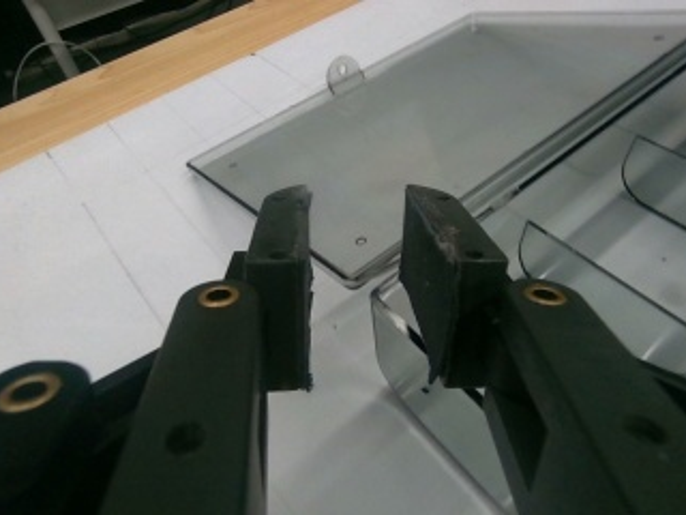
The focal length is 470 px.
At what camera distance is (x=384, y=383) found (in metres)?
0.14

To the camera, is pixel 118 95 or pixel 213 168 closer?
pixel 213 168

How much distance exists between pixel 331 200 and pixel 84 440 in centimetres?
14.2

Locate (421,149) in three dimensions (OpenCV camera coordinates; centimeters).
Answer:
(3.4, -4.7, 20.4)

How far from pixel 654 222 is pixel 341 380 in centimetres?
12.7

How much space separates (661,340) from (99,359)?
0.580 ft

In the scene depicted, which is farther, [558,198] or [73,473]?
[558,198]

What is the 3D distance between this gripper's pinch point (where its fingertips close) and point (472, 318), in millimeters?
34

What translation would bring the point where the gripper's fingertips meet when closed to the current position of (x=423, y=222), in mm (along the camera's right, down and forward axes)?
(14, -3, -9)

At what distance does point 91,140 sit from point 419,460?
0.21m

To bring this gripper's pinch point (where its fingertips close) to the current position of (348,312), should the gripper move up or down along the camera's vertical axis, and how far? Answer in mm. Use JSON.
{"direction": "down", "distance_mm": 23}

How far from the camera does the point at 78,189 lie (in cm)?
20.3

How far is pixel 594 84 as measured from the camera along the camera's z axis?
0.736ft

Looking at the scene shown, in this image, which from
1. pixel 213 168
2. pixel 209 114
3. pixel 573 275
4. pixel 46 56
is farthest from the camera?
pixel 46 56

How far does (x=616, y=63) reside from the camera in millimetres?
234

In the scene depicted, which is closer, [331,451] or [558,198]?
[331,451]

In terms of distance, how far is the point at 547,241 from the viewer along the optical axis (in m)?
0.17

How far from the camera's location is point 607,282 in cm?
15.6

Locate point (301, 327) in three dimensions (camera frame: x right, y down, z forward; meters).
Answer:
(-0.008, 0.013, 0.084)

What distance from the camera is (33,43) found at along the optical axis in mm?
1257

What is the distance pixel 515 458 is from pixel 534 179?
82 mm

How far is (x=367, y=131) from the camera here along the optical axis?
0.702 feet

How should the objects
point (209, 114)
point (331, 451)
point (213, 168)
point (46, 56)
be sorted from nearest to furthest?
point (331, 451), point (213, 168), point (209, 114), point (46, 56)

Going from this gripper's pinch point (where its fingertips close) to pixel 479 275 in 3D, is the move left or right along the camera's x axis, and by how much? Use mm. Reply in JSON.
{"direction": "right", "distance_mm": 21}

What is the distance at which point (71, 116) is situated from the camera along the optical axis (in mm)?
271

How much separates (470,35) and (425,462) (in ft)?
0.75

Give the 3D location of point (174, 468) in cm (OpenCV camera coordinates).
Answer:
(-1.7, 2.2, 4.7)
